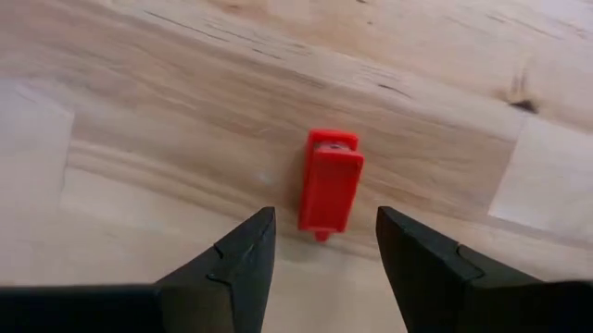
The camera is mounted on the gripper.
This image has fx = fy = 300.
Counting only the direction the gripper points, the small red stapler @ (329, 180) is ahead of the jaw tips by 0.9cm.
